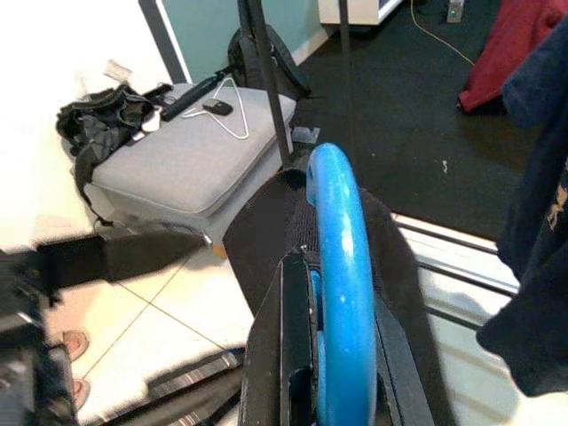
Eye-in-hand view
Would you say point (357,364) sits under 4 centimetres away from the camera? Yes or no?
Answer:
no
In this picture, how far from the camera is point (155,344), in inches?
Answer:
Depth: 40.8 inches.
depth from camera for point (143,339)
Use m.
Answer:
Estimated at 1.055 metres.
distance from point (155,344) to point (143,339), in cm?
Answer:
4.8 centimetres
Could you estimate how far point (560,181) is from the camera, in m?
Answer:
Somewhere near 0.433 metres.
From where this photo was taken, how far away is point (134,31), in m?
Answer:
1.194 metres or so.
